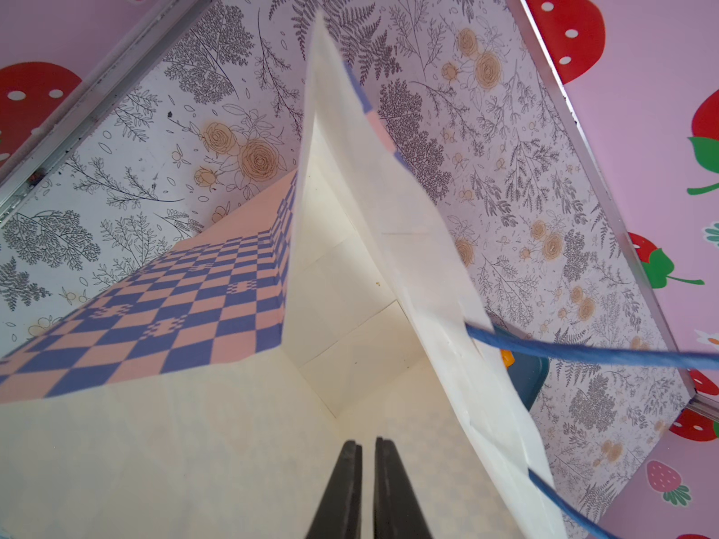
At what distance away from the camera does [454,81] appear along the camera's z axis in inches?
14.47

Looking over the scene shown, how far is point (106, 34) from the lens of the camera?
28.8 centimetres

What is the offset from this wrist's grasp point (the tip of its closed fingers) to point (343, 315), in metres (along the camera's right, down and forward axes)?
(-0.023, 0.001, 0.284)

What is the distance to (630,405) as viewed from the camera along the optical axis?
57.8 centimetres

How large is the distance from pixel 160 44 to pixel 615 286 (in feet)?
2.310

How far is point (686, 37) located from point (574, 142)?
0.148m

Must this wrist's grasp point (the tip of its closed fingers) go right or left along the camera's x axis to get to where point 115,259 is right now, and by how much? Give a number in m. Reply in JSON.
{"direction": "left", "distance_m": 0.242}

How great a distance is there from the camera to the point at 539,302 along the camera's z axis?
1.526 ft

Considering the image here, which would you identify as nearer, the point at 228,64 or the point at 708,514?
the point at 228,64

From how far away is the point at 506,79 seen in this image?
15.18 inches

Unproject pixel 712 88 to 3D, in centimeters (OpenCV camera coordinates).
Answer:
(37.3, -17.9, 30.8)

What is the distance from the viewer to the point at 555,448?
535 mm

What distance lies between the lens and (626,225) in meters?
0.499

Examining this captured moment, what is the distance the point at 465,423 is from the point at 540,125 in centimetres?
43.2

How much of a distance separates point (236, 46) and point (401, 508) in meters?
0.370

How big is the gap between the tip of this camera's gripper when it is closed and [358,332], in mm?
293

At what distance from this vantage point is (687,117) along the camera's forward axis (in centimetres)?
34.0

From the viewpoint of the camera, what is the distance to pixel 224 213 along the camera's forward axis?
32.5cm

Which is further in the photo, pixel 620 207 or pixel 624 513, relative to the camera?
pixel 624 513

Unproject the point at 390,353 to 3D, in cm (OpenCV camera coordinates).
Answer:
(4.2, 10.7, 40.0)

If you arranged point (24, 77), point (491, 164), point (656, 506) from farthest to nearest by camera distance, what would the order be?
point (656, 506), point (491, 164), point (24, 77)

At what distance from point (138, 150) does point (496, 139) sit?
1.329 ft

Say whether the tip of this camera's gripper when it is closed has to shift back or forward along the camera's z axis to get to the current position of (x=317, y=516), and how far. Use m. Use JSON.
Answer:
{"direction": "back", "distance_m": 0.031}

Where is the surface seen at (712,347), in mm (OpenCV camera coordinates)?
(674, 139, 538)

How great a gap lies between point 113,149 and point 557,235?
0.558m

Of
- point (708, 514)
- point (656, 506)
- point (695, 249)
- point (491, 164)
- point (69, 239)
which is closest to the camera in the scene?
point (69, 239)

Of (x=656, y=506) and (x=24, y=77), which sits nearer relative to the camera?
(x=24, y=77)
